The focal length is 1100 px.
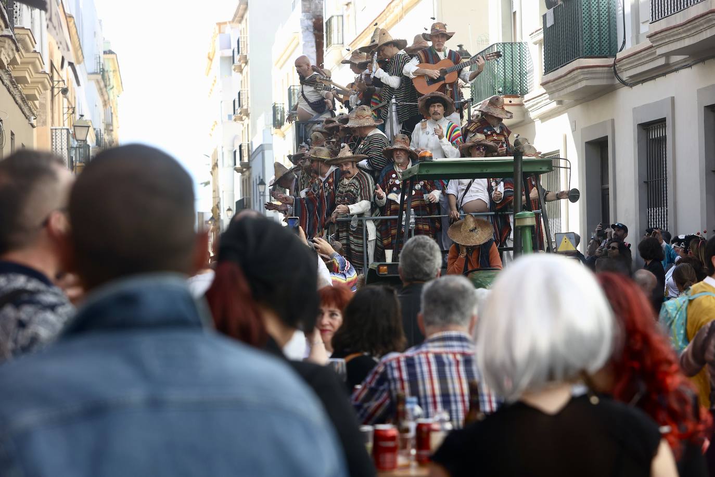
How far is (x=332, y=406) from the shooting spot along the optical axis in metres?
2.98

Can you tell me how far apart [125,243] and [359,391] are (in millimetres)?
2689

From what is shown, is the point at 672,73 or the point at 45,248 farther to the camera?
the point at 672,73

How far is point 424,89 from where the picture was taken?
14539 millimetres

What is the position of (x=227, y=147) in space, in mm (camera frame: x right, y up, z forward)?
(-9095, 6361, 77125)

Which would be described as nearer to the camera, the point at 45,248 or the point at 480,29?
the point at 45,248

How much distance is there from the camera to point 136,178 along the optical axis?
181 centimetres

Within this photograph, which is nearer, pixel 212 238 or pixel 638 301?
pixel 638 301

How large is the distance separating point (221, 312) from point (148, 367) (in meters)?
1.14

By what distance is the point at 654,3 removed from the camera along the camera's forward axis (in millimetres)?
16391

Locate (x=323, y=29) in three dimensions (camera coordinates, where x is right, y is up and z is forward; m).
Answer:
(-1.20, 7.36, 38.78)

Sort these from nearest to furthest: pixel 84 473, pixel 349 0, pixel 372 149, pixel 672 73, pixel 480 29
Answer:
pixel 84 473
pixel 372 149
pixel 672 73
pixel 480 29
pixel 349 0

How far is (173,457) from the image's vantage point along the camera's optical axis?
1557mm

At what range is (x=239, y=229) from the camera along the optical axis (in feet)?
10.4

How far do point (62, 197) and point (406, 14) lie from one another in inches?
1033

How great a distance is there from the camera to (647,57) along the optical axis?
17328 millimetres

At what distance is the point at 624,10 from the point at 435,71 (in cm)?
571

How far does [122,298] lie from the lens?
1677mm

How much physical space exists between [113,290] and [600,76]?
18.0 metres

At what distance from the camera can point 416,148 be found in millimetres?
14172

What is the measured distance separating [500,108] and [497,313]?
11065 mm

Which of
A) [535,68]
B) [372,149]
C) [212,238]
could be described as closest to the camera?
[372,149]

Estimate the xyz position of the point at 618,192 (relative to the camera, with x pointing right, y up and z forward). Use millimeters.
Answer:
(4548, 794, 19188)
